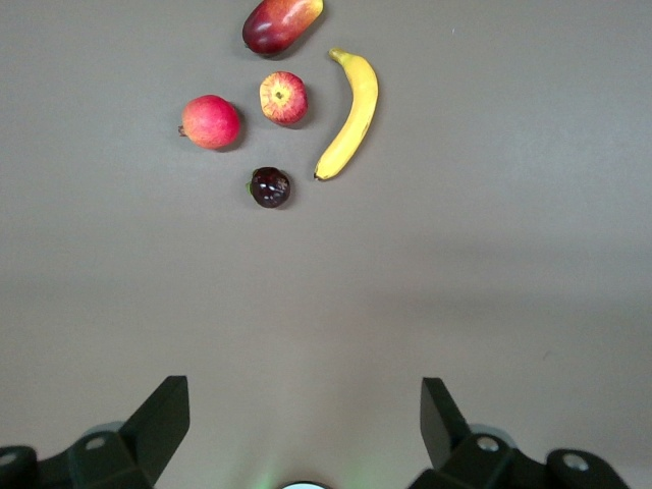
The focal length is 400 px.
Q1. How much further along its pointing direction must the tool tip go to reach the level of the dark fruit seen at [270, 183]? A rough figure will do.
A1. 16 in from the fingertips.

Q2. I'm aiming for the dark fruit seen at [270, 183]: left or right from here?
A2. I'd say left.

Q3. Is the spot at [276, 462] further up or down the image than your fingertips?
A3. The spot at [276, 462] is further down in the image.

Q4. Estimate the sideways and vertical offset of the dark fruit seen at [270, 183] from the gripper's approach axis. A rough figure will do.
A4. Move 3 in to the left and 5 in up.

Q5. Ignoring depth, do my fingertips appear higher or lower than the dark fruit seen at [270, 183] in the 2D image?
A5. The fingertips are lower in the 2D image.

